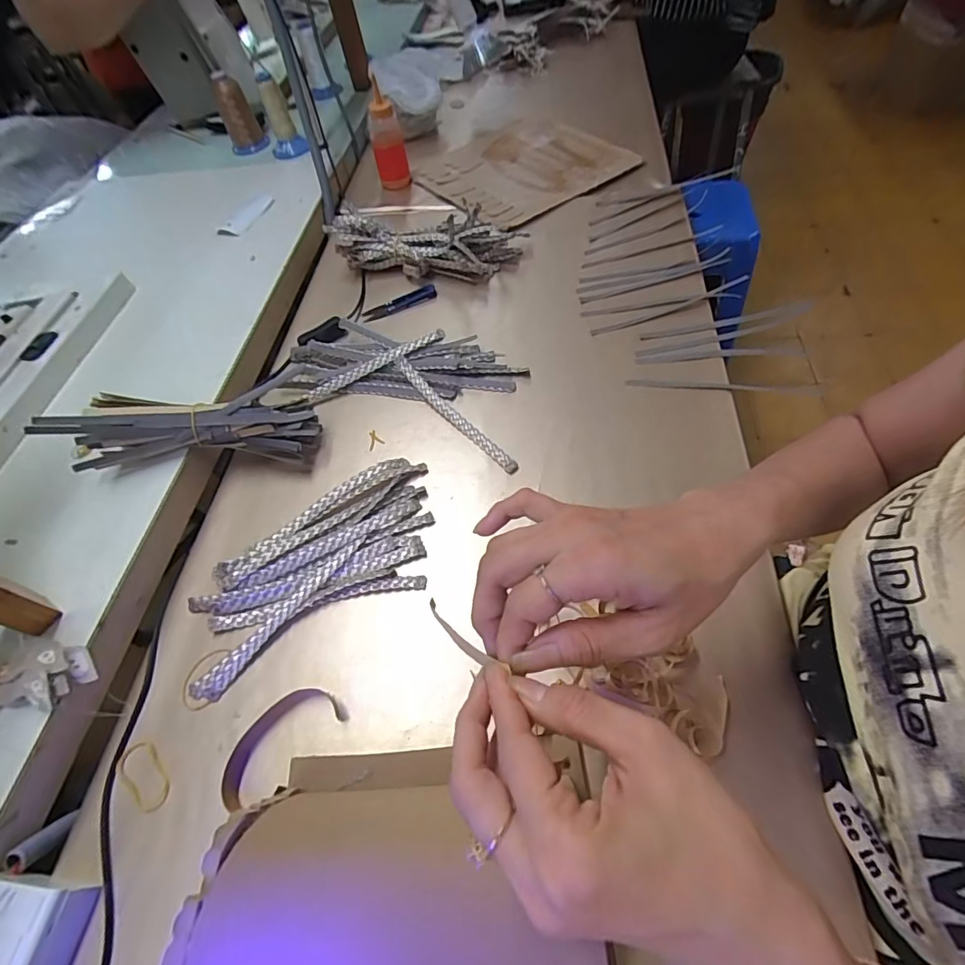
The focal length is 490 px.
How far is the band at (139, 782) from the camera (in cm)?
36.9
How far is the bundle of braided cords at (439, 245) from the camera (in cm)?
64.4
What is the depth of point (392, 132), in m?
0.75
